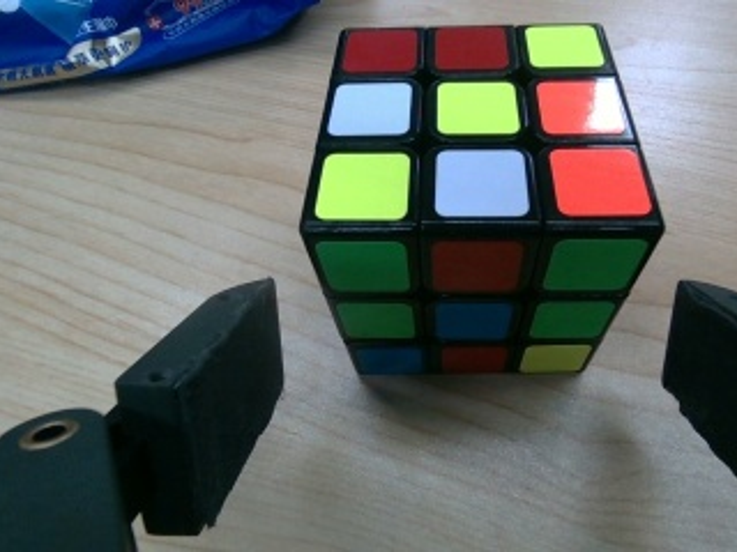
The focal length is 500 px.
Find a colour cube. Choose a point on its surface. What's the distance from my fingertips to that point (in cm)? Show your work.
Where the fingertips would meet: at (471, 304), depth ≈ 11.2 cm
Colour cube: at (482, 221), depth ≈ 7.6 cm
Forward = object depth - fingertip depth = 7.6 - 11.2 = -3.6 cm
Right of the fingertips ≈ -0.1 cm
Down from the fingertips ≈ -1.5 cm
Straight-line distance = sqrt(forward^2 + right^2 + down^2) = sqrt((-3.6)^2 + (-0.1)^2 + (-1.5)^2) = 3.9 cm
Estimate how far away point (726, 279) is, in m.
0.14
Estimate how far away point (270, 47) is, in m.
0.20
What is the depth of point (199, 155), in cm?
16.9
